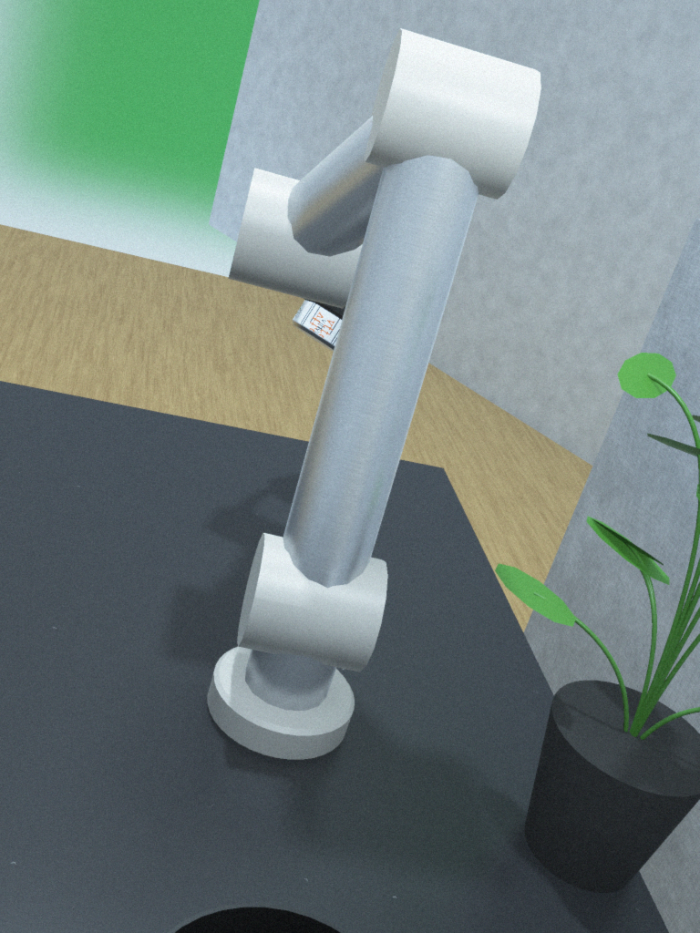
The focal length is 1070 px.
point (279,676) observed depth: 3.1 feet
more distant: point (538,836) or point (407,625): point (407,625)
d(point (542,59), point (407,625)): 11.2 feet
distance from camera to point (694,190): 12.0 feet
point (542,59) depth estimate: 13.4 feet
viewer distance to point (453,617): 4.1 feet
true distance point (538,836) to point (453,617): 1.2 feet
point (637,27) z-depth: 12.4 feet
